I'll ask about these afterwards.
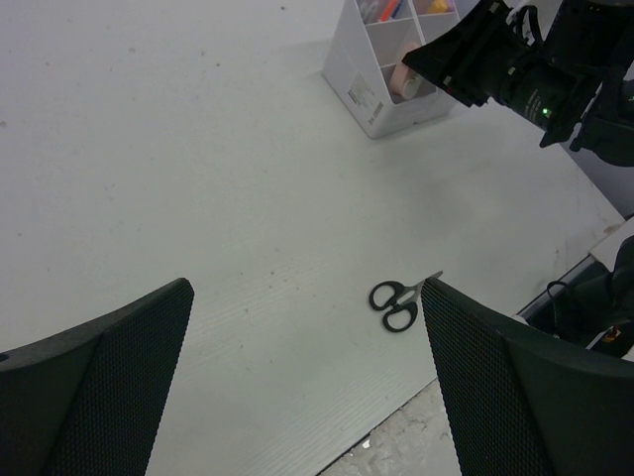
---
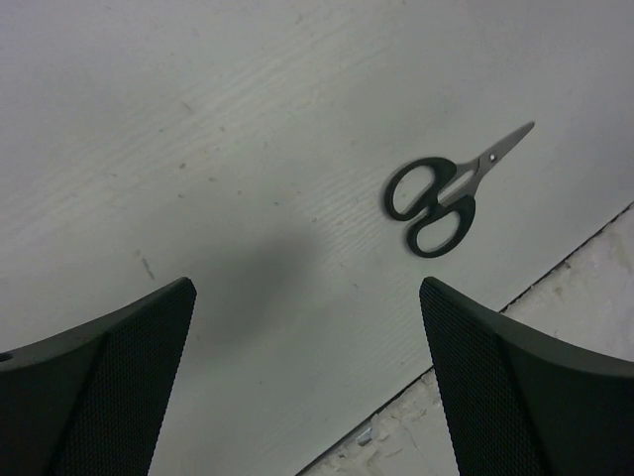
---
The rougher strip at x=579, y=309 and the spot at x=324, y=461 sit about 20.2 centimetres from each other.
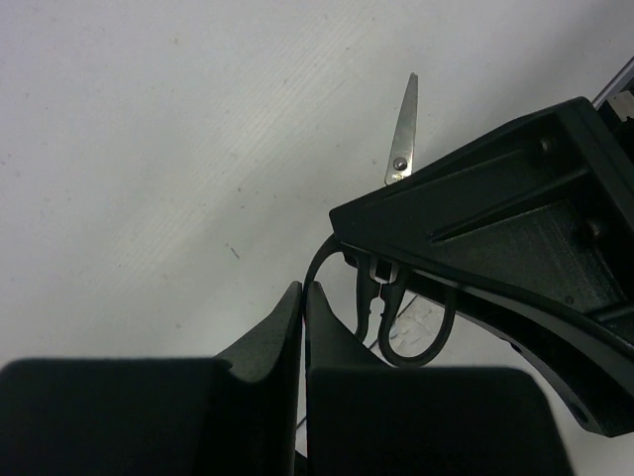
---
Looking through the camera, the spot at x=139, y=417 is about 3.2 centimetres away.
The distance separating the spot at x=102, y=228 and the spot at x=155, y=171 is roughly 6.8 centimetres.
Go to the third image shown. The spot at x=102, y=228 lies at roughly 33.2 centimetres from the camera.
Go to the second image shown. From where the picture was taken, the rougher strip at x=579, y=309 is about 26.8 centimetres away.
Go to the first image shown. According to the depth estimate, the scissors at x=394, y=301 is 44.5 centimetres from the camera.
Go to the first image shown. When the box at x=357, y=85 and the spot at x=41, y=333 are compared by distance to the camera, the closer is the spot at x=41, y=333.
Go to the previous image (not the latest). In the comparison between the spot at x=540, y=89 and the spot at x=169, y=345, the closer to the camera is the spot at x=169, y=345.
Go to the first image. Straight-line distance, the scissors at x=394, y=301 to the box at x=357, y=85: 29.9 centimetres.
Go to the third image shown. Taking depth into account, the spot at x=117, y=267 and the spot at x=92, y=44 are 18.7 centimetres apart.
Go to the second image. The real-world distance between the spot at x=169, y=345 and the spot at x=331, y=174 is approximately 12.8 centimetres.
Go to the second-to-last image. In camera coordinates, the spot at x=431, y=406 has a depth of 24.6 centimetres.
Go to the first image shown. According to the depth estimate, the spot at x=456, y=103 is 61.5 centimetres from the camera.
